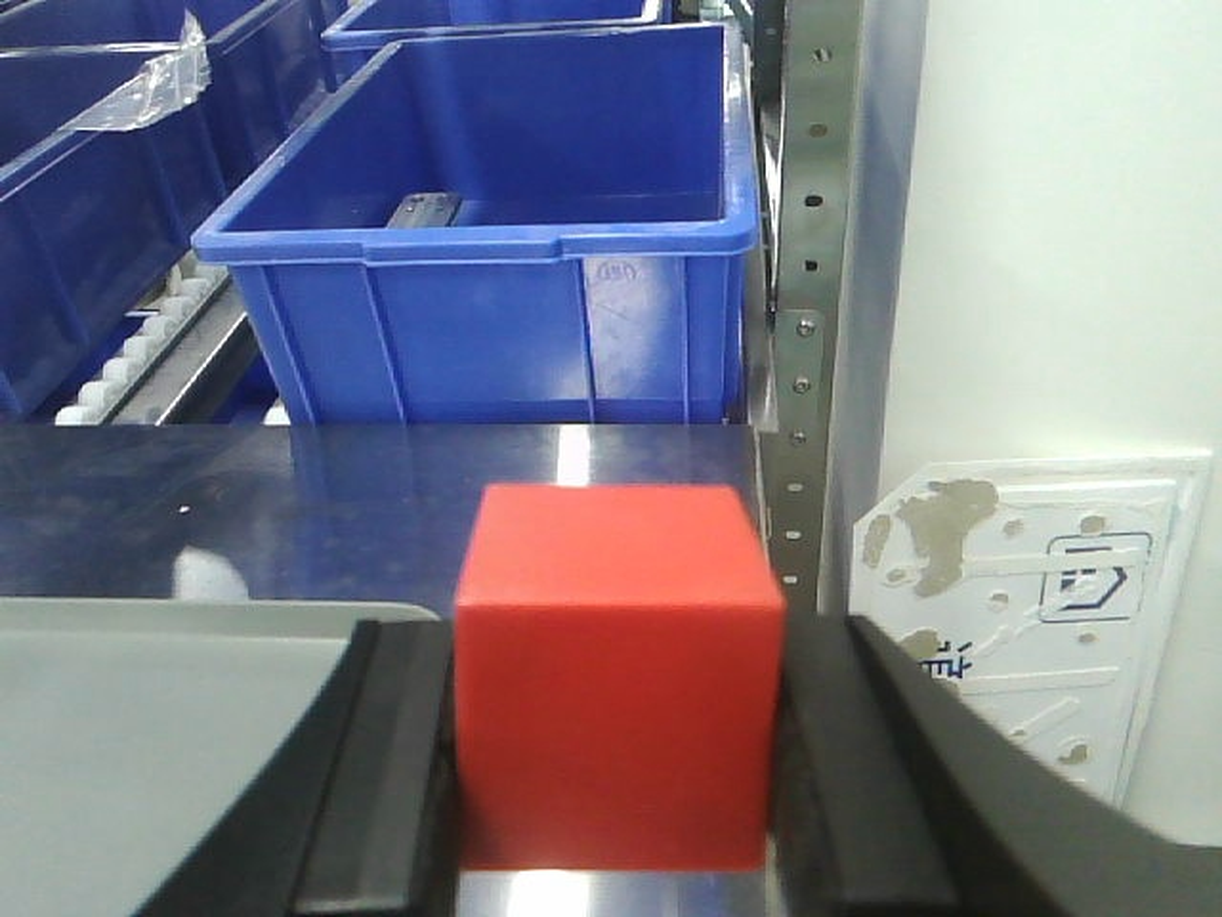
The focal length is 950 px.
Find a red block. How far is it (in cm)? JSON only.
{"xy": [621, 625], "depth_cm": 9.1}
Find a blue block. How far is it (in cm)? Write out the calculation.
Position in the image: (579, 291)
Opposite edges: (203, 225), (756, 223)
Apparent span = √((756 - 203)² + (225 - 223)²) = 553 px
Physical span ≈ 33.9 cm
Distance from the camera = focal length · physical span / apparent span = 950 · 33.9 / 553 = 58.2 cm
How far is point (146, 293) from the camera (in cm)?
88.9
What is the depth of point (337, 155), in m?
0.775
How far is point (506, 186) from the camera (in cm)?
100.9
